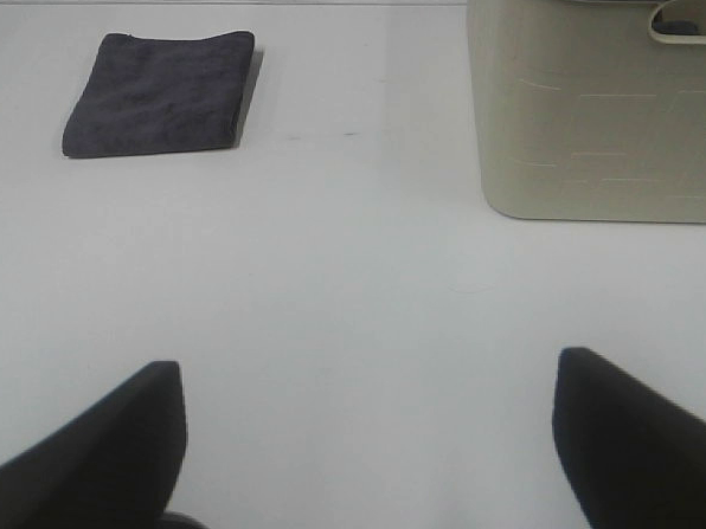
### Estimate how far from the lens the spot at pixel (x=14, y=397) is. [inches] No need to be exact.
It's about 15in away.

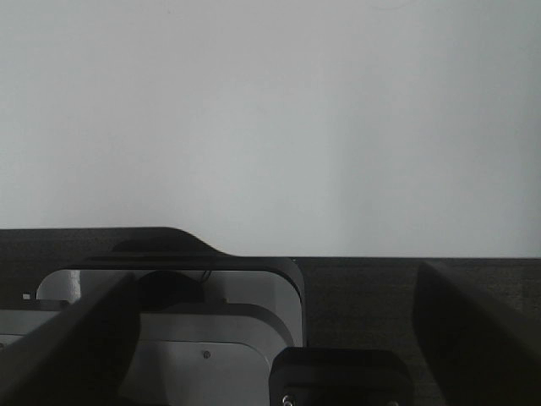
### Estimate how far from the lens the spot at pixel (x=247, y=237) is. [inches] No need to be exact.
It's about 12in away.

